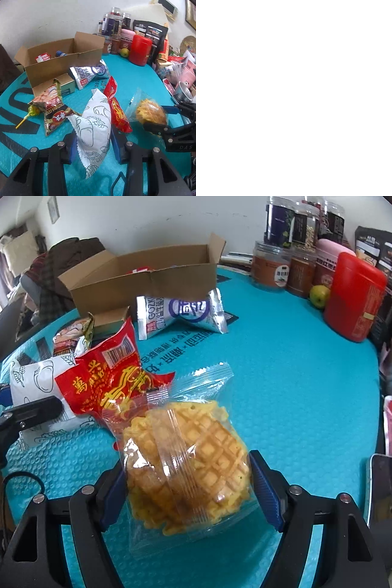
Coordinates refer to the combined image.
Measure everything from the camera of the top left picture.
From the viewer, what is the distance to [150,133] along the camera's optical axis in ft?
0.57

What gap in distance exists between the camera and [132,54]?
409mm

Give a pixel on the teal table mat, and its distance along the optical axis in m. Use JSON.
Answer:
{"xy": [132, 78], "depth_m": 0.319}

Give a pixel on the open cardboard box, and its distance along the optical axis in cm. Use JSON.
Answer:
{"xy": [58, 60], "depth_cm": 19.8}

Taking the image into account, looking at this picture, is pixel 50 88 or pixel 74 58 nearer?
pixel 50 88

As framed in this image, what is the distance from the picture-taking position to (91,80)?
11.00 inches

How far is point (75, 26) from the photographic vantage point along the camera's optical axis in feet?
1.60

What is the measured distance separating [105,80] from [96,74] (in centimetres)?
4.7

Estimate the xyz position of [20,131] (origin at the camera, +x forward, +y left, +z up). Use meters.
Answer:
(0.139, 0.167, -0.070)

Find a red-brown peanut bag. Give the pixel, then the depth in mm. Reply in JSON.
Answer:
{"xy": [52, 105], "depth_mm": 142}

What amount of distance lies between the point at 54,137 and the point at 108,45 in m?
0.44

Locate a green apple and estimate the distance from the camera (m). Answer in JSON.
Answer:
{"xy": [124, 52], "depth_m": 0.440}

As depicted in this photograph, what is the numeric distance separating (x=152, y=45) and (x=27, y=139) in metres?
0.62

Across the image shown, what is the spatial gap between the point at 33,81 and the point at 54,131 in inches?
5.49

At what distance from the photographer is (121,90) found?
264 mm

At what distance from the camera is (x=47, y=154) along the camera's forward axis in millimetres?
63

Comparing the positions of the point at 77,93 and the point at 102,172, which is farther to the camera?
the point at 77,93

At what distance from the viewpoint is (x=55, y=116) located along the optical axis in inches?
5.65

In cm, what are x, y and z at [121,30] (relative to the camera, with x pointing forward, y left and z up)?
(40.4, -13.4, 38.0)

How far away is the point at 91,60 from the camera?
26.1 cm

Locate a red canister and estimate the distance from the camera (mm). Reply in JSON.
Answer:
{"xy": [140, 50], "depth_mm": 362}

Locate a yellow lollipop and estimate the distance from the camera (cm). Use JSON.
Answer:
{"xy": [30, 114], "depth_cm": 15.9}
